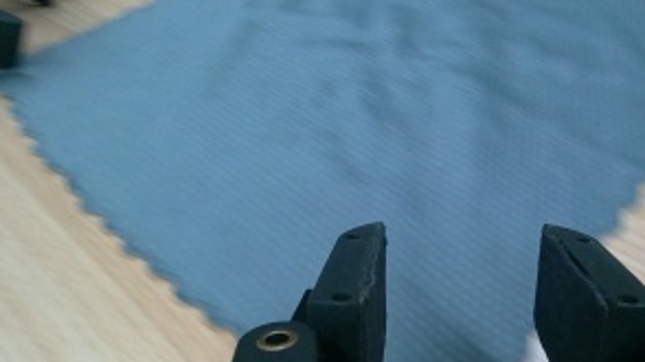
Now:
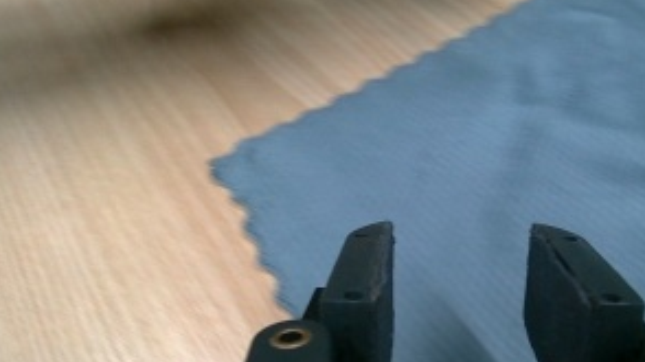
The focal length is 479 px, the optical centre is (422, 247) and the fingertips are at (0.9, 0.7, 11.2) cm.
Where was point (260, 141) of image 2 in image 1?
[40, 59]
